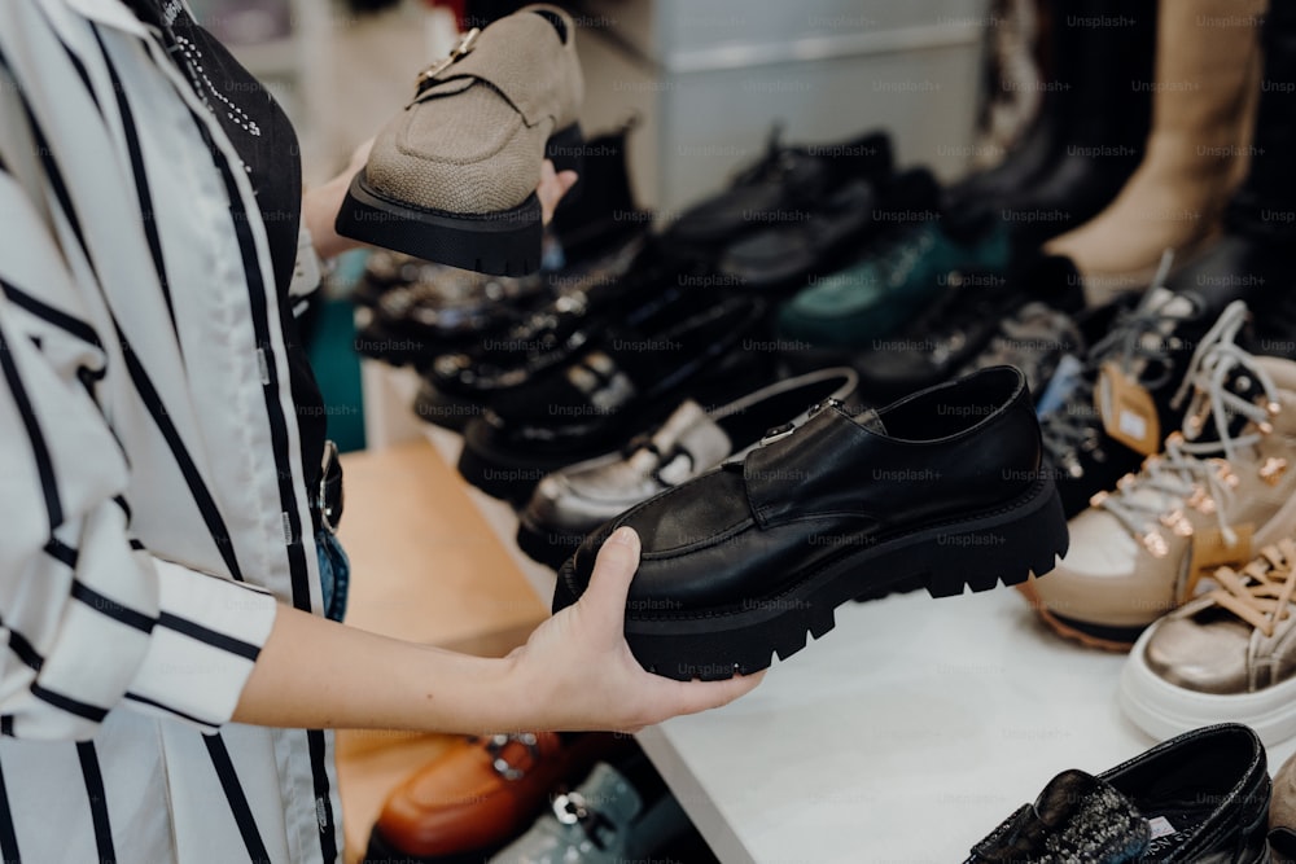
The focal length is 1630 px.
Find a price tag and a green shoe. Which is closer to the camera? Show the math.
Price tag: at (1128, 411), depth ≈ 95.4 cm
Green shoe: at (894, 283), depth ≈ 124.0 cm
Compare the depths: 95.4 < 124.0
Closer to the camera: price tag
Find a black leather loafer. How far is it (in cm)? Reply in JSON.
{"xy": [833, 526], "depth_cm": 83.7}
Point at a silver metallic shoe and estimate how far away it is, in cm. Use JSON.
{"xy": [665, 460], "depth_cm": 98.9}
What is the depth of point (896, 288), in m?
1.237
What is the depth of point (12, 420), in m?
0.665
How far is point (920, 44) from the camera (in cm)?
158.4
